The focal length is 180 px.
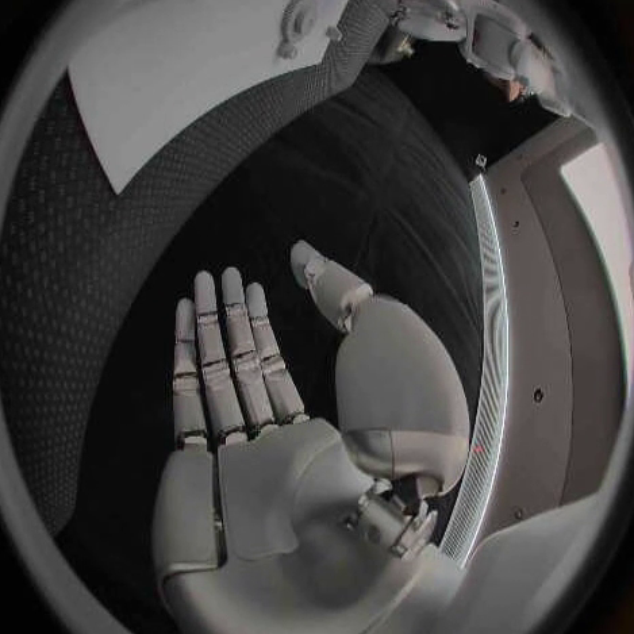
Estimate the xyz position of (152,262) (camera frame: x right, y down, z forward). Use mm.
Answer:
(-216, -58, 177)

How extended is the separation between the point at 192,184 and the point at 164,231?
0.200 feet

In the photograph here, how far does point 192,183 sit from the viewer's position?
0.177m

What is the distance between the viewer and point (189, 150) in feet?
0.453

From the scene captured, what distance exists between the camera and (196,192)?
197 mm

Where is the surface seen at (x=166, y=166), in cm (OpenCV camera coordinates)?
(-14.9, -12.1, 12.1)

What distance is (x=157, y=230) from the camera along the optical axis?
159 millimetres

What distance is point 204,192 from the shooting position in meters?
0.217

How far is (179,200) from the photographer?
17.1cm

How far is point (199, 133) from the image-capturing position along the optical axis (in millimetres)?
134

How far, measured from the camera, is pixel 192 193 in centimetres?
19.0

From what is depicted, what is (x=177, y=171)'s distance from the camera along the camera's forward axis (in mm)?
139

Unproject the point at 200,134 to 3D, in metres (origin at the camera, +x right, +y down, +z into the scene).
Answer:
(-0.125, -0.161, 0.137)
